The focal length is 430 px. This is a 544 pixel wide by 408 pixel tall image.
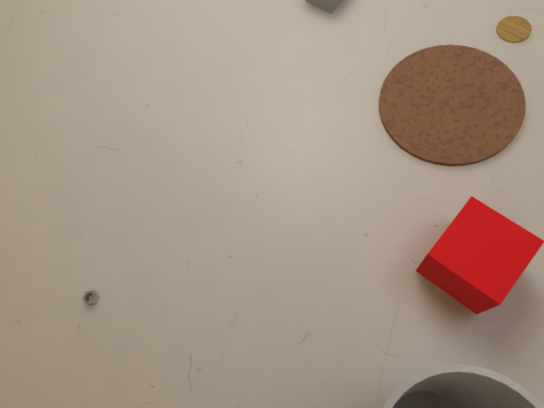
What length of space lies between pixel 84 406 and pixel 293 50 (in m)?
0.314

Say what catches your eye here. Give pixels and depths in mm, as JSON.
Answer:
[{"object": "nut", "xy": [88, 296], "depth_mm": 316}, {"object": "coaster", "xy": [452, 105], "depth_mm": 322}, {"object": "coin", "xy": [514, 29], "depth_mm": 339}, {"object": "cube", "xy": [479, 257], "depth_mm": 240}]

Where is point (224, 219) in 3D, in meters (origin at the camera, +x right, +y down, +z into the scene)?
(-0.036, 0.012, 0.323)

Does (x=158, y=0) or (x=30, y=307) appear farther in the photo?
(x=158, y=0)

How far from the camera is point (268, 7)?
15.34 inches

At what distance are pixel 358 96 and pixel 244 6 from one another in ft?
0.468

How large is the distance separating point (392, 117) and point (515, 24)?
127 millimetres

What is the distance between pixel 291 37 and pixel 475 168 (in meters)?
0.188

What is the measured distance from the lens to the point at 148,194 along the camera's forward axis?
341 mm

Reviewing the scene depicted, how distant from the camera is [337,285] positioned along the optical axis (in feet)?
0.958

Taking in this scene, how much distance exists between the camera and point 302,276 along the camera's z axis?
0.298 meters

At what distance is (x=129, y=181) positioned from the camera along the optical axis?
348 millimetres

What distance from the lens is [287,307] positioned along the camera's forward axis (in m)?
0.292

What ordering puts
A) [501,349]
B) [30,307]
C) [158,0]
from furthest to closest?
[158,0], [30,307], [501,349]

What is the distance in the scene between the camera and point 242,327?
0.958ft

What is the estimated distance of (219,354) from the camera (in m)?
0.288

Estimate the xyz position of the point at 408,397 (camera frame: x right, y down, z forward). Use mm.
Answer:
(82, 117, 258)

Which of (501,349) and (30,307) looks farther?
(30,307)
